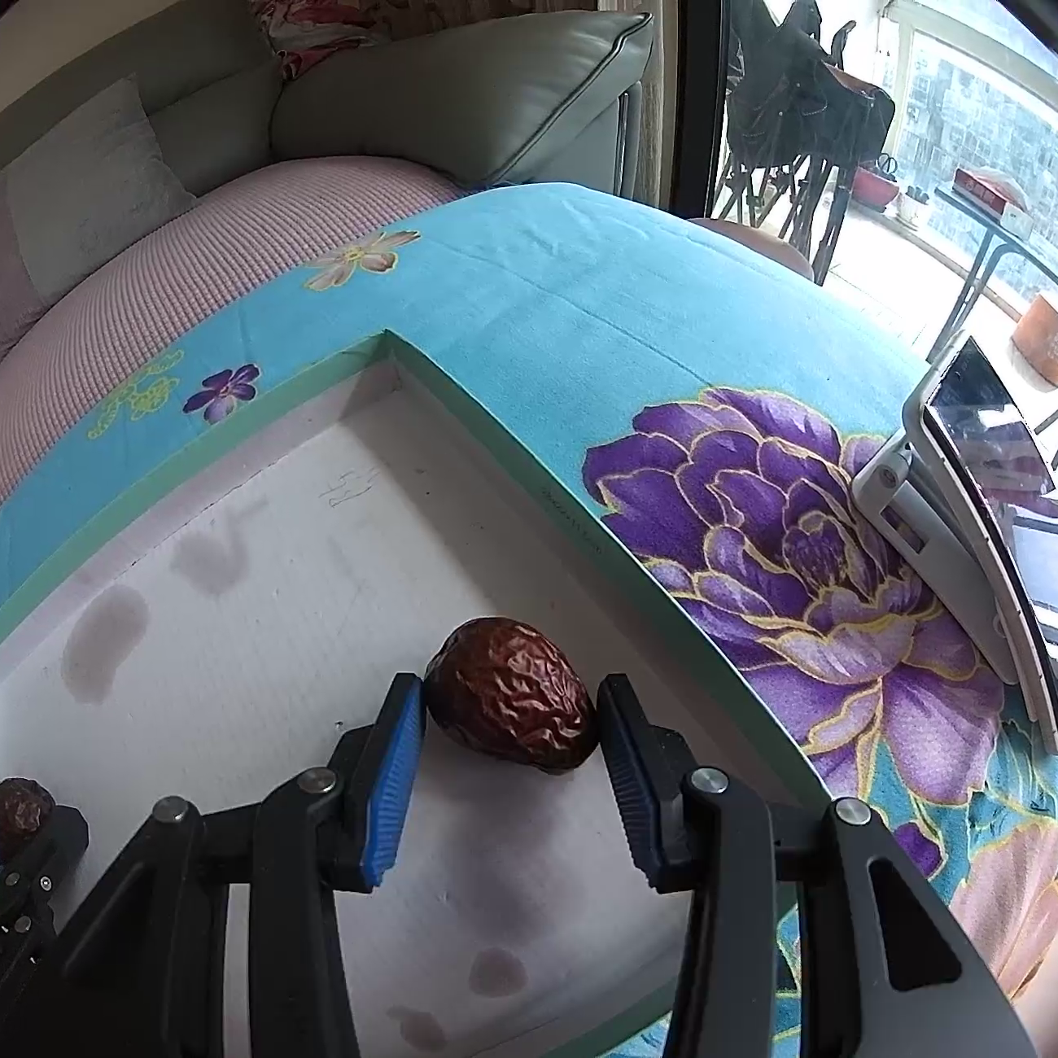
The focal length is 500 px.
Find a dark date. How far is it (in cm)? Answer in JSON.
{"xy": [501, 688], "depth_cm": 10.9}
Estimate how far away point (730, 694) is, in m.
0.112
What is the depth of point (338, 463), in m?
0.189
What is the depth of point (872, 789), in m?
0.111
